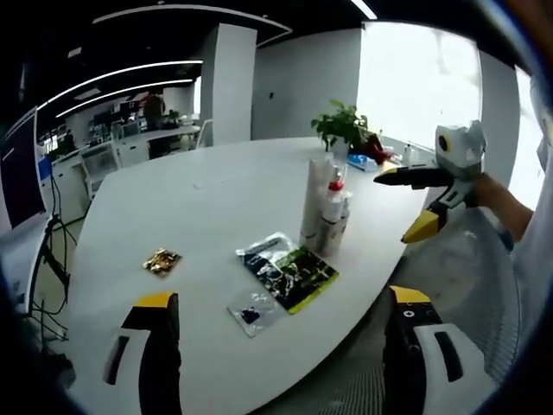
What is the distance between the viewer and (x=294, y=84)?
2635 mm

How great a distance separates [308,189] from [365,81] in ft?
8.42

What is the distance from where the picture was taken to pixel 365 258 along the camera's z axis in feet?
1.11

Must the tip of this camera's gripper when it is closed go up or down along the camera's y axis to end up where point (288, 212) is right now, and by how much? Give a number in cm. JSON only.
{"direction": "up", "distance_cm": 3.7}

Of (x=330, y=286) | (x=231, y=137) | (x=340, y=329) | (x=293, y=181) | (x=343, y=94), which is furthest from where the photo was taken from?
(x=231, y=137)

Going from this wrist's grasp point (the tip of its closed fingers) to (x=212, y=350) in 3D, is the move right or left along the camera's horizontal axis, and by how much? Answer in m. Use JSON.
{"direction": "left", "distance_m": 0.086}

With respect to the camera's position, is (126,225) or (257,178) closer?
(126,225)

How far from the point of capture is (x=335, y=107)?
234.1cm

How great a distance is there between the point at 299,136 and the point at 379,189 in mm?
2575

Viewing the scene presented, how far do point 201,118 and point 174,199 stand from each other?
2886 millimetres

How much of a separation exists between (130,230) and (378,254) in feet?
1.97

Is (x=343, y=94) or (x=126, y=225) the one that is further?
(x=343, y=94)

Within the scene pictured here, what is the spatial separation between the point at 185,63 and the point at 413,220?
20.613 ft

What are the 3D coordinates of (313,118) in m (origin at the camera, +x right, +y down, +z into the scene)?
(0.532, -1.434, 2.668)

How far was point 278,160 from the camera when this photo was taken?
0.88 meters

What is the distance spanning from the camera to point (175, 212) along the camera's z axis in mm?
438

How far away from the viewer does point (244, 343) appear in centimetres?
18.9

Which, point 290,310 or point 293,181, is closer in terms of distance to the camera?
point 290,310

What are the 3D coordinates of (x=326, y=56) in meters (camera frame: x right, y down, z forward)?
(0.715, -2.334, 2.057)

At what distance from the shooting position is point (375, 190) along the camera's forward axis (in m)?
0.65

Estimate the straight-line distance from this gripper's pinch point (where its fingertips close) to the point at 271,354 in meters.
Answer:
0.15

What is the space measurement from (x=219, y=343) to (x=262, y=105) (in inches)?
150.41

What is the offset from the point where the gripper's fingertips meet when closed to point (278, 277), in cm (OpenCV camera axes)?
(0.0, 6.7, 16.8)

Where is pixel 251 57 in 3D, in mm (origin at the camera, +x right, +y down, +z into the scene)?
(-486, -2495, 2268)

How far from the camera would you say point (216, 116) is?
97.64 inches

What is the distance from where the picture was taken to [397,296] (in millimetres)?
80

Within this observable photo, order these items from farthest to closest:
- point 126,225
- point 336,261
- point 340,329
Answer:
point 126,225 → point 336,261 → point 340,329
